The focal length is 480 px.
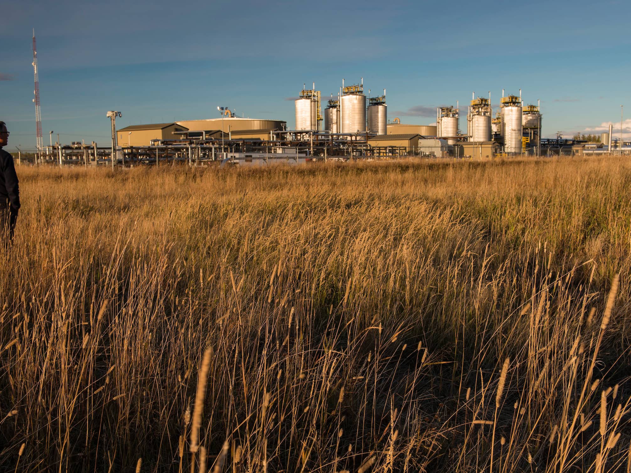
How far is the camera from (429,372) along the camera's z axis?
3.17m

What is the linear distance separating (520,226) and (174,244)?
16.7 ft

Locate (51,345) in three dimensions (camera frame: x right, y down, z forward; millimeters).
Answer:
(-1371, 568, 2499)

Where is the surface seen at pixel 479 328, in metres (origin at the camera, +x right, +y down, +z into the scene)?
(1.20, 0.68, 3.55)

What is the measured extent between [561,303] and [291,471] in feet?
7.75

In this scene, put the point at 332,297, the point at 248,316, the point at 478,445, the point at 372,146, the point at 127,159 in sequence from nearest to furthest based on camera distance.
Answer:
the point at 478,445
the point at 248,316
the point at 332,297
the point at 127,159
the point at 372,146

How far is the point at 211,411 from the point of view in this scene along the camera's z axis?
7.75ft

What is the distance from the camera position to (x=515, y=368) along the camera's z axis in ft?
9.36

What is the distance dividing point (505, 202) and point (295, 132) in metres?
39.5

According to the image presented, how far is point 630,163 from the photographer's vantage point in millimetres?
16850

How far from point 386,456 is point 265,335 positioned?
0.94m

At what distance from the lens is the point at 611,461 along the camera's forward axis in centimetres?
232

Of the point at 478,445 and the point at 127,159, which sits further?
the point at 127,159

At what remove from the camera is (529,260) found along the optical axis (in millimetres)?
5915

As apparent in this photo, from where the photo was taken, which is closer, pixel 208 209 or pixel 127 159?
pixel 208 209

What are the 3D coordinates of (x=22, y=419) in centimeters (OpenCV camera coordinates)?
(-142, 89, 233)

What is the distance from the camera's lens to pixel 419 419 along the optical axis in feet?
7.59

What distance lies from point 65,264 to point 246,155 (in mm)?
28494

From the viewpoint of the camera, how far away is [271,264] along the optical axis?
4.74 meters

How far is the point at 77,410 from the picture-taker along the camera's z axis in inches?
91.5

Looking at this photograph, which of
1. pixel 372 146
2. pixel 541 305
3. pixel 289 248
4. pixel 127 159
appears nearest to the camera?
pixel 541 305

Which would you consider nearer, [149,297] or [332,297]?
[149,297]

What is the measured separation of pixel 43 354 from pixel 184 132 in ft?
168
